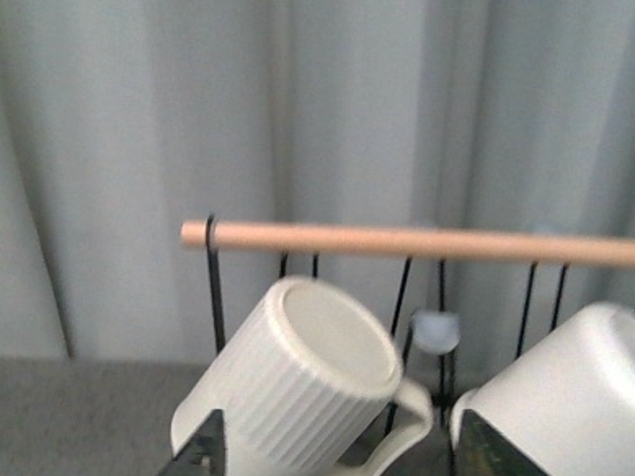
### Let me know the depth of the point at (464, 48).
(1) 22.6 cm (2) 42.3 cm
2

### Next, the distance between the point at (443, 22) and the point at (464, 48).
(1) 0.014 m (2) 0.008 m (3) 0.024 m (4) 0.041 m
4

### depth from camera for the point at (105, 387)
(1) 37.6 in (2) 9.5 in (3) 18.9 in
3

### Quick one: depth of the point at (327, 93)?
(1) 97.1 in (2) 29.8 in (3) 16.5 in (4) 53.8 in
3

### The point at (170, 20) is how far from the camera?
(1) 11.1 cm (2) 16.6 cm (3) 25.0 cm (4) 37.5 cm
4

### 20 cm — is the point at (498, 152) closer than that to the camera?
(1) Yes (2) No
2

